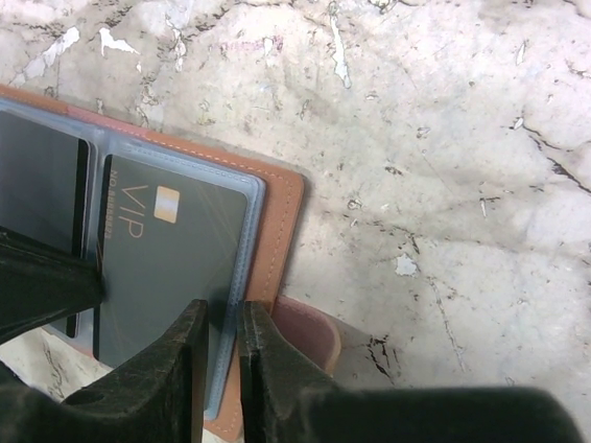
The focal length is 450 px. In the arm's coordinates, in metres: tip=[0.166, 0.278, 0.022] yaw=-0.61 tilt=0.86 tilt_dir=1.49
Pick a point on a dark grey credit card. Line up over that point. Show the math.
Dark grey credit card: pixel (172, 219)
Going straight down, the gripper lands at: (232, 305)
Error right in the image ≈ -0.022 m
Error up in the image ≈ 0.028 m
Image right, in the arm's axes = (cos(yaw), sin(yaw)) = (cos(-0.61), sin(-0.61)) = (0.820, -0.573)
Image up, in the arm's axes = (-sin(yaw), cos(yaw)) = (0.573, 0.820)
Move = error right × image right + error up × image up = -0.022 × (0.820, -0.573) + 0.028 × (0.573, 0.820) = (-0.002, 0.036) m
New position = tip + move = (0.166, 0.278) + (-0.002, 0.036) = (0.164, 0.314) m
Length of the move = √((-0.002)² + 0.036²) = 0.036 m
Lined up to begin with (within 0.02 m)? 0.036 ≥ 0.02, so no
